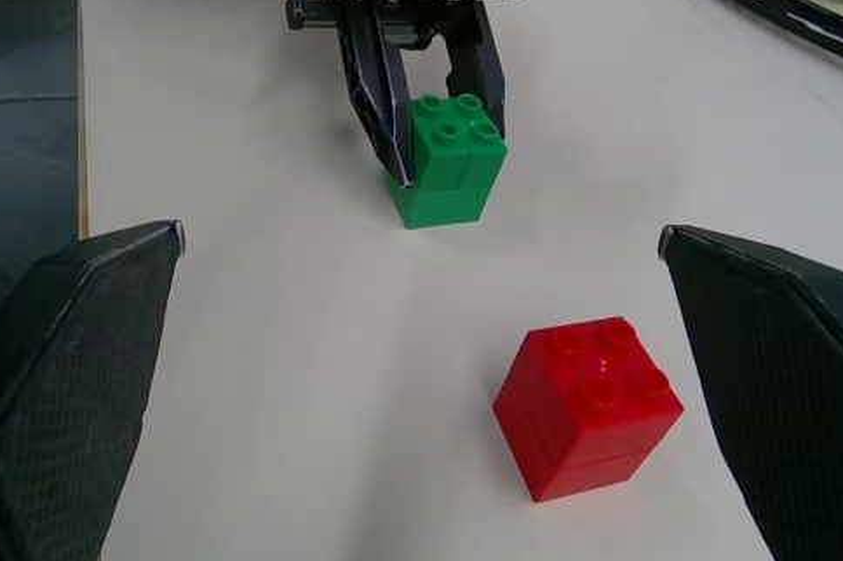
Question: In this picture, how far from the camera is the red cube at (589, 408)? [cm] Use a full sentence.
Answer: The camera is separated from the red cube at (589, 408) by 15.4 centimeters.

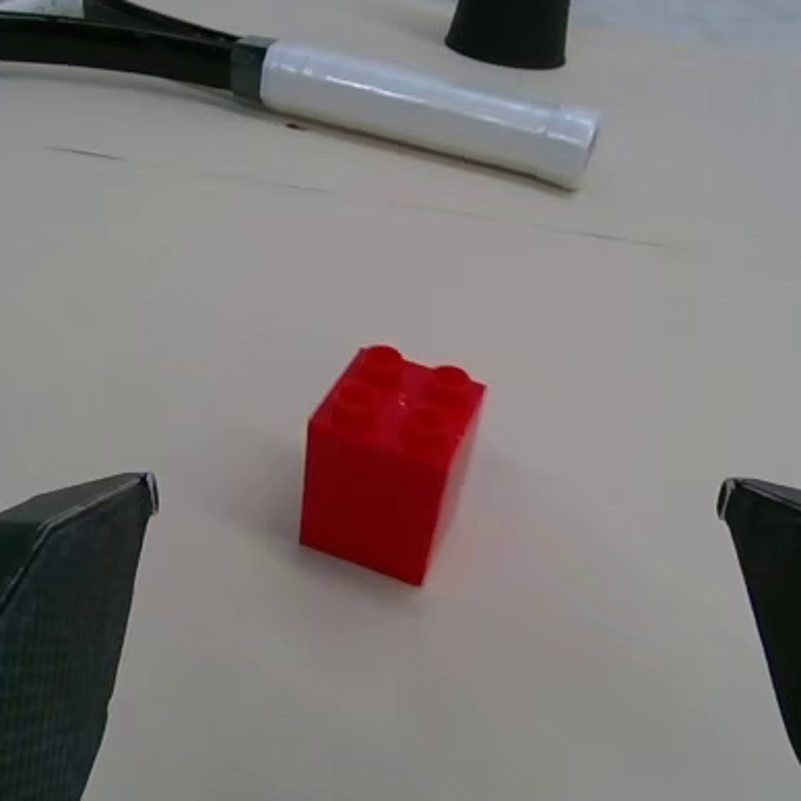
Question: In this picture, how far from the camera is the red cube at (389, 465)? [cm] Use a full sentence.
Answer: The camera is separated from the red cube at (389, 465) by 15.7 centimeters.

